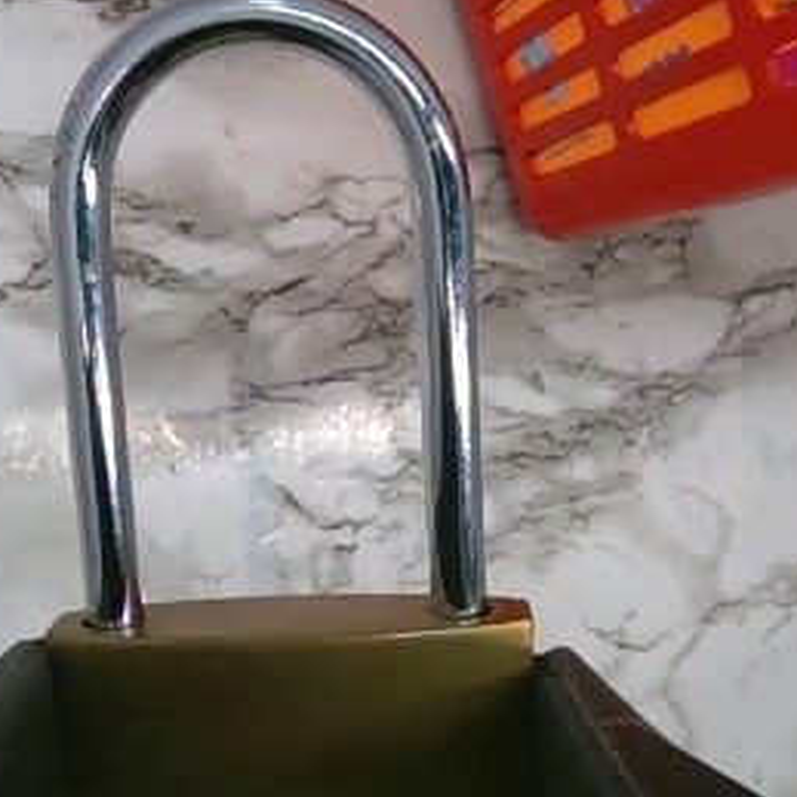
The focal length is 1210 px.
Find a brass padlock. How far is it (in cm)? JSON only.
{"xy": [296, 773], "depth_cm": 13.9}
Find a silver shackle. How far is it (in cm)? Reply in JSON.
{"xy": [229, 13], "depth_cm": 12.4}
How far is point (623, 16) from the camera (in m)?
0.295
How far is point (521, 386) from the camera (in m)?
0.369
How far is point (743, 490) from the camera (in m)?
0.410
